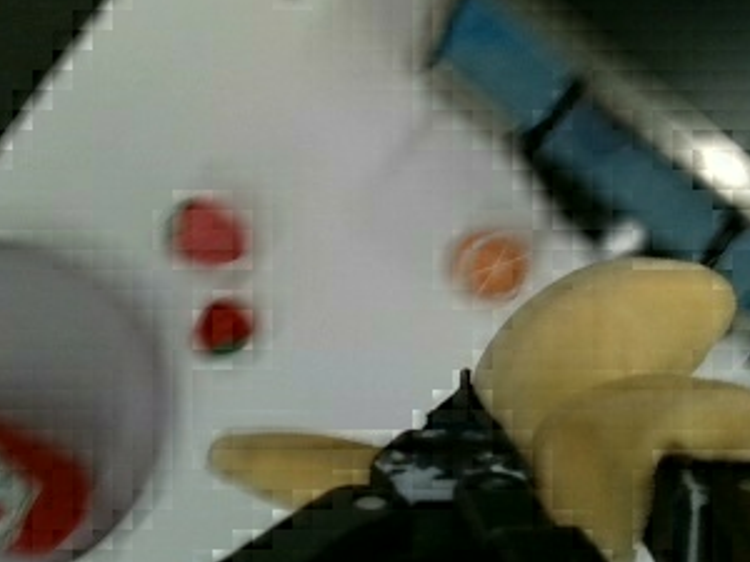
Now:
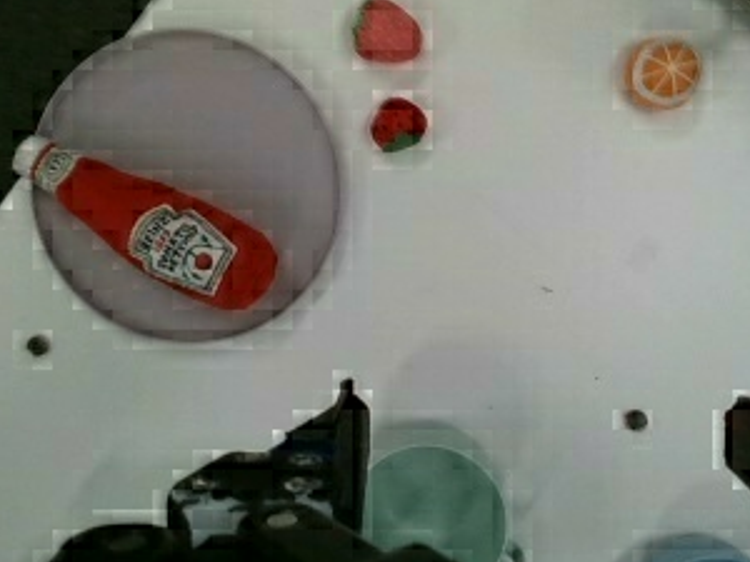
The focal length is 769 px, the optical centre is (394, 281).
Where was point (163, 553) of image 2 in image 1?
on the gripper
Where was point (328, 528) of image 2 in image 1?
on the gripper
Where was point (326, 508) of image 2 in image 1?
on the gripper
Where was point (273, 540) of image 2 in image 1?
on the gripper
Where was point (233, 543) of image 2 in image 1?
on the gripper
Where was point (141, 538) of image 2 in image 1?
on the gripper
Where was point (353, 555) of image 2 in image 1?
on the gripper
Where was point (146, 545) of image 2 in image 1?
on the gripper
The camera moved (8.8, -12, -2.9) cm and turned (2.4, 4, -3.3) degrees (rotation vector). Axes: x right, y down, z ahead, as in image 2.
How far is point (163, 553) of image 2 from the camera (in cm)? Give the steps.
Match in image 1: it moves with the camera, so can't triangulate
Estimated depth ≈ 9.1 cm
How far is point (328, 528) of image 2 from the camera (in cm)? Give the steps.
Match in image 1: it moves with the camera, so can't triangulate
Estimated depth ≈ 9.8 cm
